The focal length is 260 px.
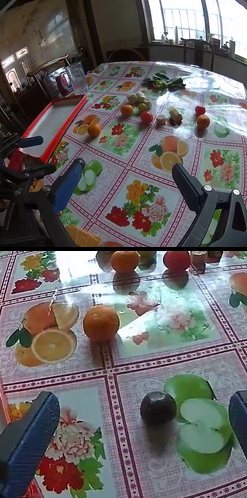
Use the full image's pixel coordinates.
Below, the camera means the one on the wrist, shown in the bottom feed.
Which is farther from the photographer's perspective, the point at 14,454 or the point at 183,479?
the point at 183,479

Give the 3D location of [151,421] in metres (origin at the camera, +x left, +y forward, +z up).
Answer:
(-0.021, 0.198, -0.037)

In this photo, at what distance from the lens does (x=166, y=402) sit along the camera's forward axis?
0.193 metres

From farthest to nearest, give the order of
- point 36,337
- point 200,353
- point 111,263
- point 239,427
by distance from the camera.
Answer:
1. point 111,263
2. point 36,337
3. point 200,353
4. point 239,427

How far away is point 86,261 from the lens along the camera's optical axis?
327 mm

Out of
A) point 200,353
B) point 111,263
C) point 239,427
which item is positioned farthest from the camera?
point 111,263

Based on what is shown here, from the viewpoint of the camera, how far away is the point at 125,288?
0.291m

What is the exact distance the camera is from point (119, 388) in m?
0.222

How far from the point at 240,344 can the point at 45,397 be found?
19.8 centimetres

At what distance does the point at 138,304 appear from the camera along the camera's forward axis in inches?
10.84

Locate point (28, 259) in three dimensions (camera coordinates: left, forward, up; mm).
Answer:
(145, 342, 163)

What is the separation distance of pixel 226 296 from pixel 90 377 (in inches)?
7.10

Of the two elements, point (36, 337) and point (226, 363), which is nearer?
point (226, 363)

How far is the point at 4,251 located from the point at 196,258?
0.309 metres

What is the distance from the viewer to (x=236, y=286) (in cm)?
28.3

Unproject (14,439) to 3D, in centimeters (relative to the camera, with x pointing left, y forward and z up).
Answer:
(4.0, 8.7, -2.5)

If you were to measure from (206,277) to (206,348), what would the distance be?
114 mm

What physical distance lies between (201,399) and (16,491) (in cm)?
16.8

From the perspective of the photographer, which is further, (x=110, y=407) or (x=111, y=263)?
(x=111, y=263)

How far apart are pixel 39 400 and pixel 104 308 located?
0.145 metres

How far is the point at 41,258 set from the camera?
34.1 cm

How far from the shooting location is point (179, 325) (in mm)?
254

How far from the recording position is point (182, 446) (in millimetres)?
191
